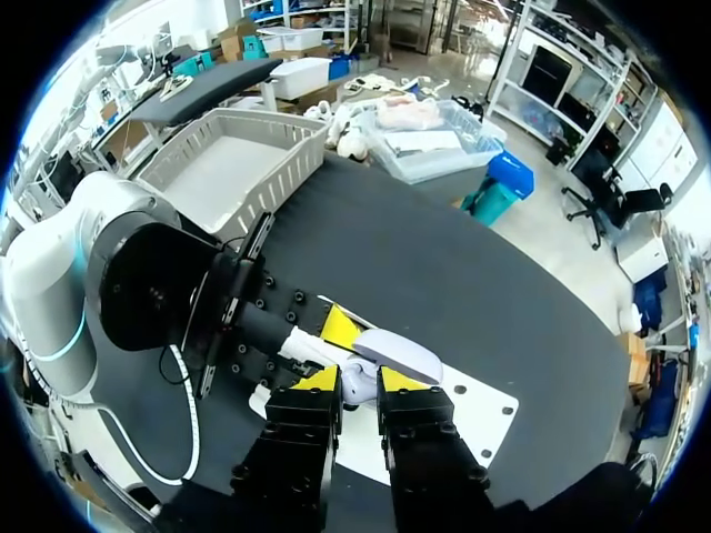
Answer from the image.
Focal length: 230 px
Give me the depth of the surface at [467, 193]. (in inches)
Approx. 26.8 in.
The surface at [516, 205] is how far from the camera? (in inches)
Approx. 55.1 in.
Distance from camera: which is greater, the surface at [327, 294] or the surface at [526, 200]?
The surface at [526, 200].
Where along the depth axis is the surface at [179, 146], counting from the camera? (in inches)
Approx. 13.1 in.
I need to know: is the surface at [444, 103] nearer the camera than the surface at [204, 122] is? Answer yes or no.
No.
